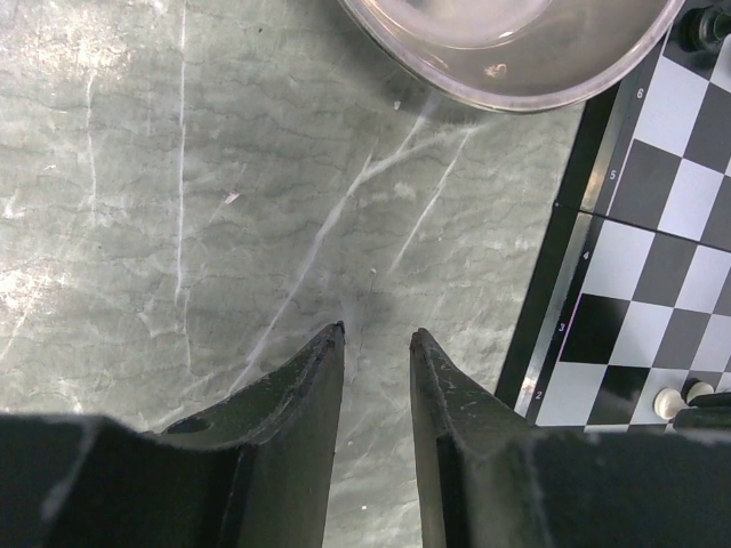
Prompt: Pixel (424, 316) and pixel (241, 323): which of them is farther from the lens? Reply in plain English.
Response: Pixel (424, 316) is deeper.

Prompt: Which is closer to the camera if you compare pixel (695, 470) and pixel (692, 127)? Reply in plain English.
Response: pixel (695, 470)

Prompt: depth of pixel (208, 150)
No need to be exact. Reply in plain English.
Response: I'd say 15 centimetres.

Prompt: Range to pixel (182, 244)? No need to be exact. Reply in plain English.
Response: The depth is 15 centimetres.

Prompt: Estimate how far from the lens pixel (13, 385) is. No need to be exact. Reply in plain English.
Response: I'd say 15 centimetres.

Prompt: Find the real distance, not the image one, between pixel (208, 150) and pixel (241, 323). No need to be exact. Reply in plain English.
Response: Straight line: 6 centimetres.

